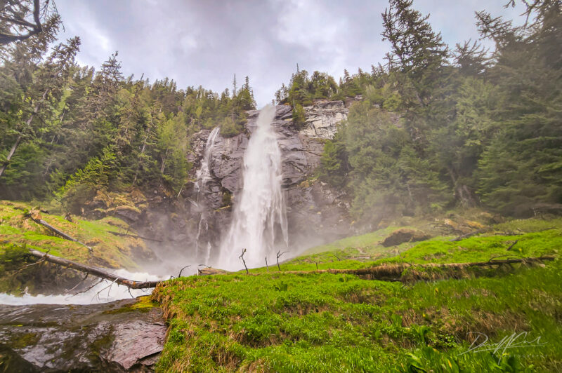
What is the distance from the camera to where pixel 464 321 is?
13.4 ft

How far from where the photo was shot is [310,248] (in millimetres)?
27547

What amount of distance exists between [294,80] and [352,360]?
6939cm

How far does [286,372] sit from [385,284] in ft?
17.5

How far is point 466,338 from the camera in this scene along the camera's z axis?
3.82 m

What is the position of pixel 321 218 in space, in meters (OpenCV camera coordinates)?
(6.80, 5.38, 34.28)

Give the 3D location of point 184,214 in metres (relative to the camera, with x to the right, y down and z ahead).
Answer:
(-16.99, 5.01, 35.84)

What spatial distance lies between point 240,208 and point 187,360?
33.8 meters

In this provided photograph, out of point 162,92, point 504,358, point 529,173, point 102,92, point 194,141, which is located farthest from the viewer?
point 162,92

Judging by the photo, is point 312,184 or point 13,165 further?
point 312,184

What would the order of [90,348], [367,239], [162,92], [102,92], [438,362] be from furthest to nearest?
[162,92], [102,92], [367,239], [90,348], [438,362]

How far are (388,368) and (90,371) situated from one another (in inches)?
215

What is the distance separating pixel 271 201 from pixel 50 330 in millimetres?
32095

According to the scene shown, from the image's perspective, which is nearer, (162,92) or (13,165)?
(13,165)

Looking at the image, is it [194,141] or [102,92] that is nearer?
[102,92]

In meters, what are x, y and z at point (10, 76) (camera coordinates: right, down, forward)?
(-29.31, -11.93, 22.11)

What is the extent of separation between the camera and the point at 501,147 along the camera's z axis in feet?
49.8

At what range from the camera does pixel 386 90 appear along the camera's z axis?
156 feet

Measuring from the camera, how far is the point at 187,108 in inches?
2258

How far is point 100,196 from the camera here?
26.1m

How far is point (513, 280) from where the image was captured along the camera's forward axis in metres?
4.86

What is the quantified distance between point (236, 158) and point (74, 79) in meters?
40.0

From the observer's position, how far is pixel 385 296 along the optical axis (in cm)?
633
